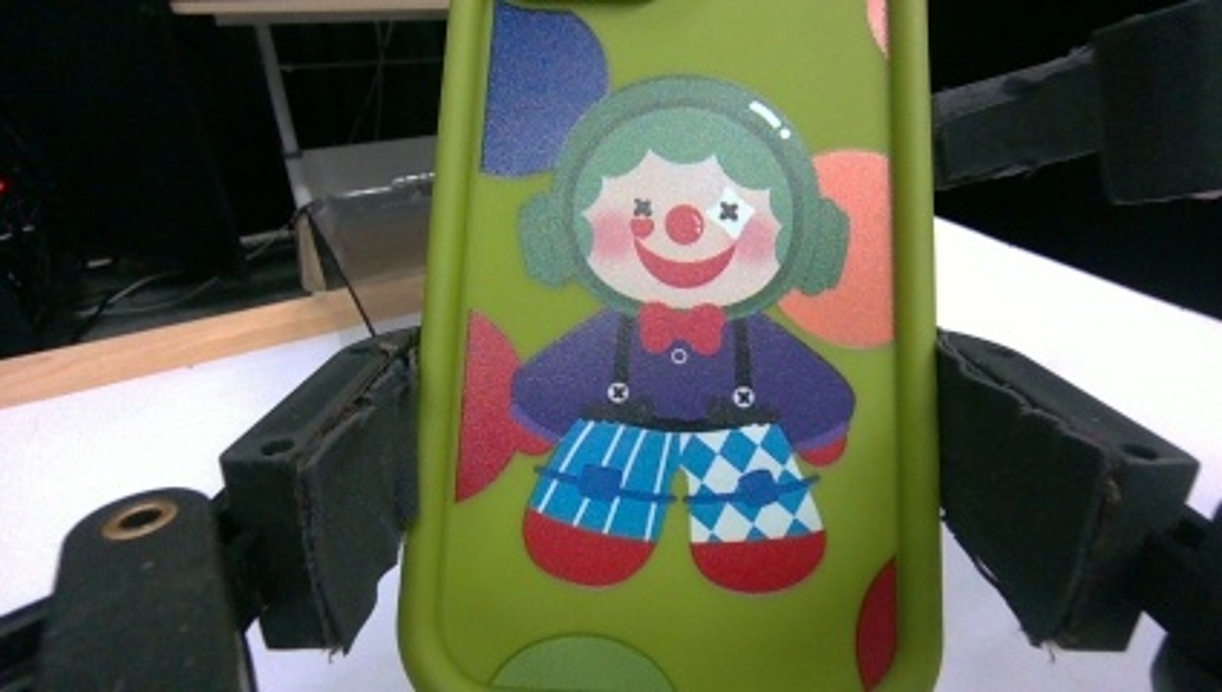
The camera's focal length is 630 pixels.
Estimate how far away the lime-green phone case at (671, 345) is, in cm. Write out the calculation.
True size ≈ 6.8 cm
Edges: (425, 345), (932, 345)
Size in the image = 932 − 425 = 507 px
Depth = focal length × true size / size in the image = 630 × 6.8 / 507 = 8.4 cm
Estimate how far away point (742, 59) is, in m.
0.09
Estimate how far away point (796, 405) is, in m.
0.08
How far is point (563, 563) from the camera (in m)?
0.08
